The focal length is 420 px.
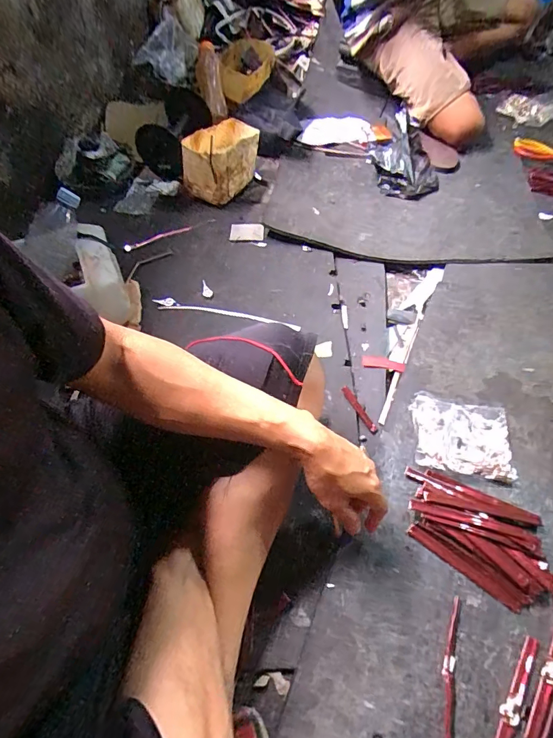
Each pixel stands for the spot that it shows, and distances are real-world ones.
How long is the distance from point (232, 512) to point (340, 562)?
0.169 m

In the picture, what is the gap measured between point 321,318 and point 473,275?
304mm

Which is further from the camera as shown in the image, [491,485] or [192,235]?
[192,235]

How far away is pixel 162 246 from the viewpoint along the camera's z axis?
0.860 meters

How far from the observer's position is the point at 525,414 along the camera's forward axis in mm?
637

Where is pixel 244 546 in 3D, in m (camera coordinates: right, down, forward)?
(-0.036, 0.199, 0.475)

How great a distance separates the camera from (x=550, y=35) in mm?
1227

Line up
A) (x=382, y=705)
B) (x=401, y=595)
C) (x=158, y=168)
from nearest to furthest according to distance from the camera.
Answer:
(x=382, y=705) → (x=401, y=595) → (x=158, y=168)

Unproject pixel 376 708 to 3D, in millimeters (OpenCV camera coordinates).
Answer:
(106, 361, 450)

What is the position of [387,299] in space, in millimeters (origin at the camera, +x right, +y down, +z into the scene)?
(215, -135, 819)

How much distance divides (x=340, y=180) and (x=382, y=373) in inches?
22.05

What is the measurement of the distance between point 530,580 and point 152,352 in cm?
50.6

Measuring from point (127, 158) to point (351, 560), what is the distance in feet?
3.096

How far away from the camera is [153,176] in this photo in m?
0.990

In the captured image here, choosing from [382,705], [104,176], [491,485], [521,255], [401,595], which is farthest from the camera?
[104,176]

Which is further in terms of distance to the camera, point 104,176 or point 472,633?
point 104,176

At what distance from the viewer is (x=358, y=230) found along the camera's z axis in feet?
3.037

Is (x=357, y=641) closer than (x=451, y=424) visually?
Yes

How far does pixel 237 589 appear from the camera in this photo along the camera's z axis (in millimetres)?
473

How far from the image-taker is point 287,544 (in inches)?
22.41

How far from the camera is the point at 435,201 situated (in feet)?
3.254

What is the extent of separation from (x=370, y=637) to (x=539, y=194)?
38.58 inches

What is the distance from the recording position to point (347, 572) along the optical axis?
0.527 meters
